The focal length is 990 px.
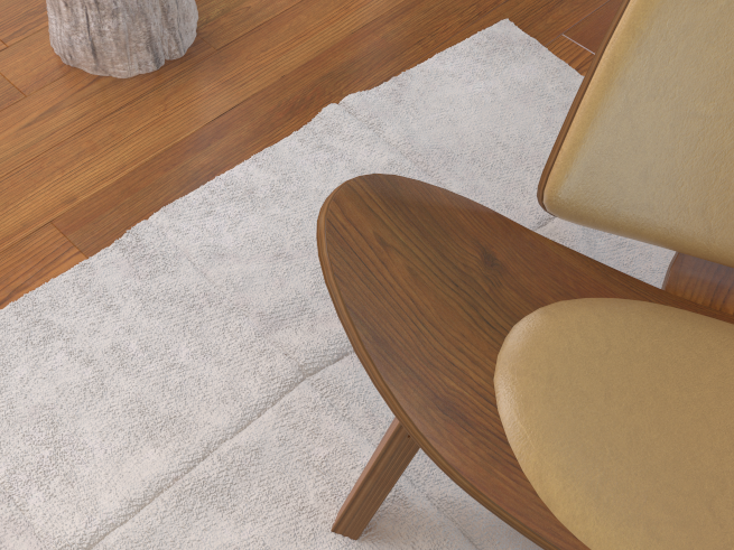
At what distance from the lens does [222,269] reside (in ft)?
5.30

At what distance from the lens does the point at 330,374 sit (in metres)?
1.49

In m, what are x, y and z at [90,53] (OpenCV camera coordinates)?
(-0.52, -0.42, 1.85)

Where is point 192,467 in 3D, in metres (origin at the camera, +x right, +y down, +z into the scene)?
(-0.25, 0.27, 1.40)

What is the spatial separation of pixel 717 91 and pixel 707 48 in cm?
5

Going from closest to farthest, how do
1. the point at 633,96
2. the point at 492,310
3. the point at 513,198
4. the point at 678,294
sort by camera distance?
1. the point at 492,310
2. the point at 633,96
3. the point at 678,294
4. the point at 513,198

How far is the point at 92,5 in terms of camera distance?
1.78 meters

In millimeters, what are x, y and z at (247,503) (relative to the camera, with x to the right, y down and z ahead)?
(-168, 320, 1376)

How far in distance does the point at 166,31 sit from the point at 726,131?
1.08 m

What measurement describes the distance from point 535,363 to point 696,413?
0.20 m

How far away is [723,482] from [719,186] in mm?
391

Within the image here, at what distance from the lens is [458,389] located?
1.03 m

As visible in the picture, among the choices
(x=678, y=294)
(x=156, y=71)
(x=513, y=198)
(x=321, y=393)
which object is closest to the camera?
(x=678, y=294)

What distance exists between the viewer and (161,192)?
67.8 inches

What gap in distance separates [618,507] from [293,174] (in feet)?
3.08

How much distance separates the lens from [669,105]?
1229 millimetres

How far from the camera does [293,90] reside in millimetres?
1894

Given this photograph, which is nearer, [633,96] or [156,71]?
[633,96]

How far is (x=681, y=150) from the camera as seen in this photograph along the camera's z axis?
1252mm

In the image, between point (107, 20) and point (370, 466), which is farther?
point (107, 20)

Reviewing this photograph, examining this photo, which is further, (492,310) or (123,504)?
(123,504)

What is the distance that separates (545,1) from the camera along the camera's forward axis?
2.09 m

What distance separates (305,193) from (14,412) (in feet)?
2.01
